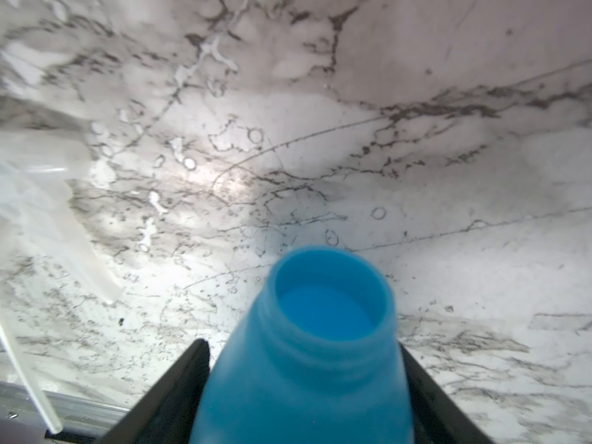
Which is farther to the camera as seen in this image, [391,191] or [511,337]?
[511,337]

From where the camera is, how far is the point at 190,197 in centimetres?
10.0

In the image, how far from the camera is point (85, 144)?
0.09 m

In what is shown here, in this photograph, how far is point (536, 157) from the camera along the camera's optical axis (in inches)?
3.02

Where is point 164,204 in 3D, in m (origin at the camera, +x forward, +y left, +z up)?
(0.103, 0.054, 0.007)

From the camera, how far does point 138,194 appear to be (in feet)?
0.33

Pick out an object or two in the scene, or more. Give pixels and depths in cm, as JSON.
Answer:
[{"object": "translucent white spray nozzle", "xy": [21, 208], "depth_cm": 11.3}]

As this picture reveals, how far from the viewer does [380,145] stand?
8.0 centimetres

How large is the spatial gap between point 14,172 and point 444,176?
0.17 metres

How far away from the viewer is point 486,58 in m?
0.06

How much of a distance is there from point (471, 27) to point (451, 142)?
0.091 feet

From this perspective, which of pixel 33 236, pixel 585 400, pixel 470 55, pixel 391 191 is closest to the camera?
pixel 470 55

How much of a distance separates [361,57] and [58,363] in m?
0.30

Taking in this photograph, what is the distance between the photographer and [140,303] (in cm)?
14.6

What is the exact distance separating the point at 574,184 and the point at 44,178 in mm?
196

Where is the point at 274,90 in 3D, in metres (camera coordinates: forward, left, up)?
(0.075, 0.006, 0.037)

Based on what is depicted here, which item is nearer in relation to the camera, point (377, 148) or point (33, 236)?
point (377, 148)

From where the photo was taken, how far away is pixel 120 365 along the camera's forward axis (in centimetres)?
19.7
